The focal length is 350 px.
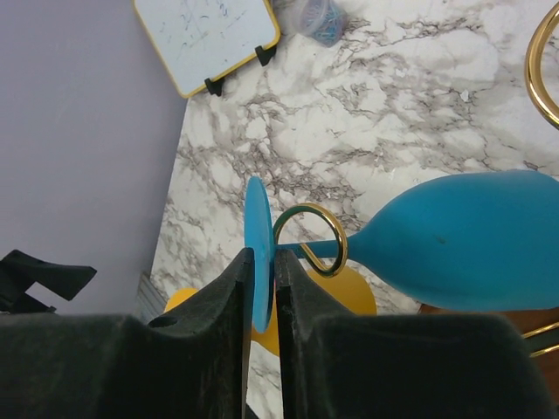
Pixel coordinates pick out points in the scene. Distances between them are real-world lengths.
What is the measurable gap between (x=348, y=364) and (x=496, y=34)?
0.426 m

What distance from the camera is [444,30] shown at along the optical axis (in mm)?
382

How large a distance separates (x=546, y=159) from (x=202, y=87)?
58.4cm

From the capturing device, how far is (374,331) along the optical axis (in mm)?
33

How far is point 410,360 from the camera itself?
3.2 cm

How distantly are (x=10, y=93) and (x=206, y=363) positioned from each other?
76.7 cm

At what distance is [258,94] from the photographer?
605mm

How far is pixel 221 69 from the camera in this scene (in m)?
0.632

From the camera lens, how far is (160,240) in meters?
0.854

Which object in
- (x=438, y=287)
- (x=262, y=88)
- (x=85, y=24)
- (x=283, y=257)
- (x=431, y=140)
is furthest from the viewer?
(x=85, y=24)

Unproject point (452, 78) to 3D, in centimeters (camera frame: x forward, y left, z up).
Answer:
(37.5, -18.8, 14.5)

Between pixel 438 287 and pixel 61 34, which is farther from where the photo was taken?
pixel 61 34

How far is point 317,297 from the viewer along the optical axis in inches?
3.56

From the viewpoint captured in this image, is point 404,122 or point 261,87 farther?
point 261,87

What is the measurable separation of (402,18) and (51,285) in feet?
1.883

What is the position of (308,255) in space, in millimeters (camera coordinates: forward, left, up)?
(157, -13, -20)

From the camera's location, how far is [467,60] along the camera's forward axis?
364mm

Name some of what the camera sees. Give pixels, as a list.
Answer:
- gold hook [312, 239]
- blue wine glass [472, 237]
